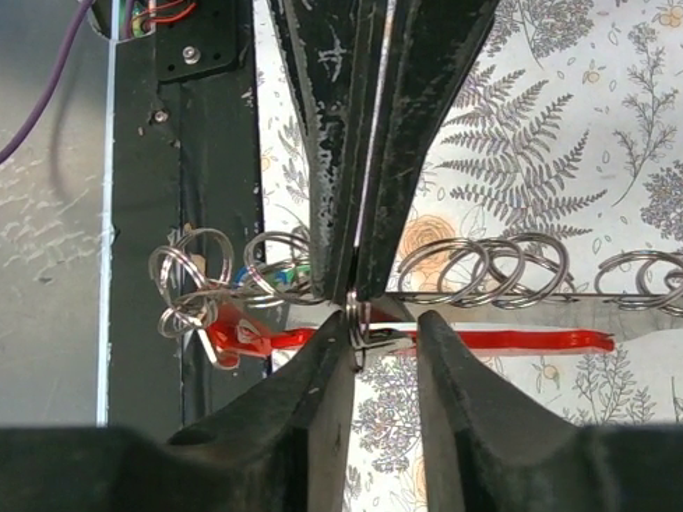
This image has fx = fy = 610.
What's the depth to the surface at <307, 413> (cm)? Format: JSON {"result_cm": 8.4}
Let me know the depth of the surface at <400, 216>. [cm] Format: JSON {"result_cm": 11.6}
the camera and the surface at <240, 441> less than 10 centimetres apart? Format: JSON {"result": true}
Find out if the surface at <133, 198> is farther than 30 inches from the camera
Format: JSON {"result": false}
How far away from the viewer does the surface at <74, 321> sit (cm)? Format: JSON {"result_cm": 46.3}
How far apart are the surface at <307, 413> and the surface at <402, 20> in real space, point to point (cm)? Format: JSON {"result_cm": 6.2}
